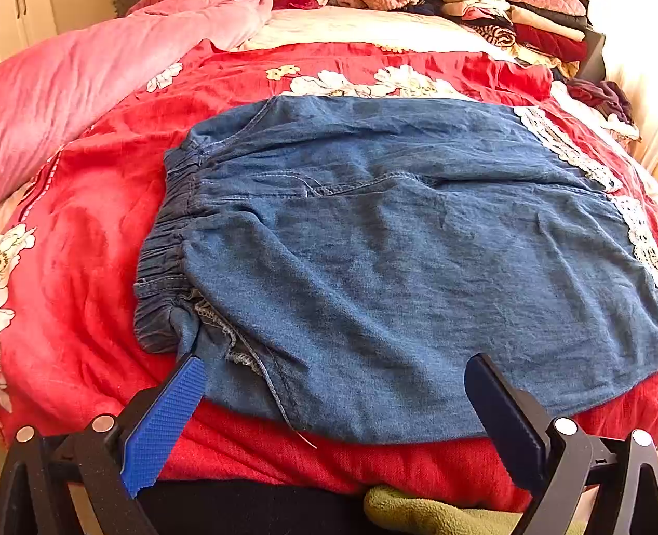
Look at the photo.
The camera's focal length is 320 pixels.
Input: distance the green fleece seen at (x=457, y=530) and the red floral bedspread seen at (x=74, y=251)
I need it in centimeters.
Output: Roughly 32.6 centimeters
Input: Is distance camera to the red floral bedspread seen at (x=74, y=251) smaller than 11 centimeters? (Y/N)
Output: N
Input: Depth to the spot at pixel (x=397, y=146), please. I need it in centimeters.
Output: Roughly 27.6 centimeters
Input: How far away from the viewer does the spot at pixel (x=519, y=119) sit, in centimeters?
Output: Roughly 37.3 centimeters
Input: How far from the spot at pixel (x=177, y=237) is the spot at pixel (x=212, y=29), in centimeters?
Output: Roughly 66.9 centimeters
Input: What distance separates the spot at pixel (x=177, y=237) from the camera, in centimeters?
Output: Roughly 18.3 centimeters
Input: The spot at pixel (x=519, y=119) from the spot at pixel (x=187, y=452), distance, in centimeters?
Output: Roughly 53.0 centimeters
